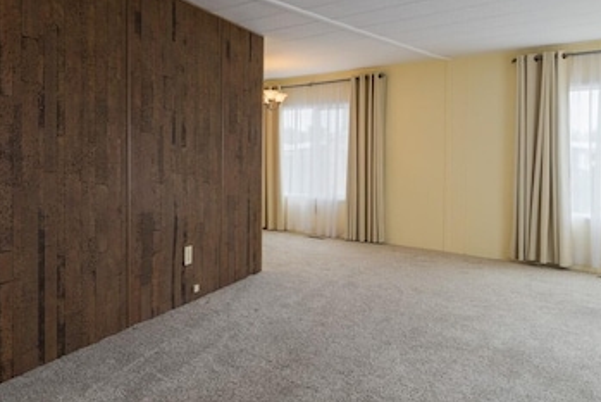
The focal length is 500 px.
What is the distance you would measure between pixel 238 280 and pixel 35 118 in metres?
2.67

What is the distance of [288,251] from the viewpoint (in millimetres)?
6246

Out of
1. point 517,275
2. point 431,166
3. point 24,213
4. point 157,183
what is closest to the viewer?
point 24,213

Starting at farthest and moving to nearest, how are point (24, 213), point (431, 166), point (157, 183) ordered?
1. point (431, 166)
2. point (157, 183)
3. point (24, 213)

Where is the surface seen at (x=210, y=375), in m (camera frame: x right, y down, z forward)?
(-0.49, 0.92, 2.68)

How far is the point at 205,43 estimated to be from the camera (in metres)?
3.98

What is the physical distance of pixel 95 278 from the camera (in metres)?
2.95

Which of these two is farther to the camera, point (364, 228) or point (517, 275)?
point (364, 228)

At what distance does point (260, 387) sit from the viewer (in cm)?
260

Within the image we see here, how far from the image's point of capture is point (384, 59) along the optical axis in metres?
6.37

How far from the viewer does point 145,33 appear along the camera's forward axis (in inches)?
128

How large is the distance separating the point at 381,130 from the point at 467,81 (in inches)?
46.3

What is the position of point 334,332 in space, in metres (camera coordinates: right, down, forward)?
(0.20, 0.86, 3.50)

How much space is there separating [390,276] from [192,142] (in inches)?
96.3

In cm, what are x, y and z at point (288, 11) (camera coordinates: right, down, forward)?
(-11, -156, 402)

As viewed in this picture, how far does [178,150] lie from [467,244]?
4134 millimetres

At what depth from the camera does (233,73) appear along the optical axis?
14.5ft

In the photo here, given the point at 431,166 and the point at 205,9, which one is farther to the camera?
the point at 431,166

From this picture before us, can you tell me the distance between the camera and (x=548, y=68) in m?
5.73

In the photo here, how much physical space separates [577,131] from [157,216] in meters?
4.55

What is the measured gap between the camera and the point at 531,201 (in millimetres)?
5955

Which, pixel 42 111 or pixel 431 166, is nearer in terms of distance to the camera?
pixel 42 111

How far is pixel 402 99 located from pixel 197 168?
3714mm
